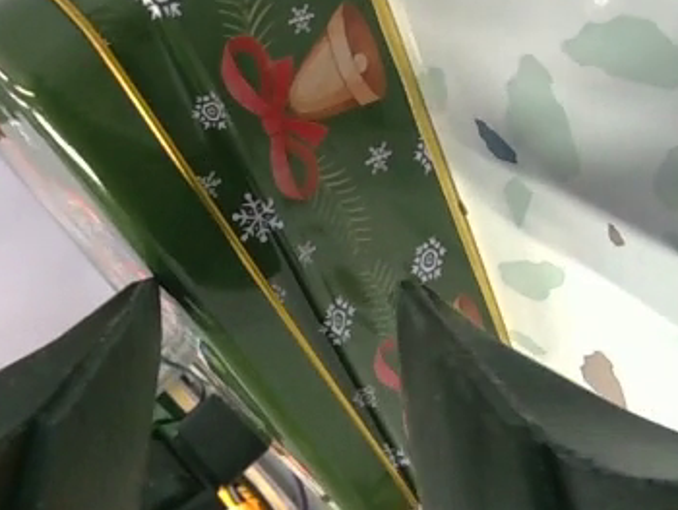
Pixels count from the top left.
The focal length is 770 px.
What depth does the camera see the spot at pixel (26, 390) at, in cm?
8.8 cm
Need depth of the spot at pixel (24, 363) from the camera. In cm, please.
9.8 cm
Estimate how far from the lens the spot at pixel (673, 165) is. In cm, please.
12.2 cm
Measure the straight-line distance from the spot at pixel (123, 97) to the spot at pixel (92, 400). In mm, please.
51 mm
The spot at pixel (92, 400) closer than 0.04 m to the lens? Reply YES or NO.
NO
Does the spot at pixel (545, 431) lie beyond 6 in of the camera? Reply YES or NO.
NO
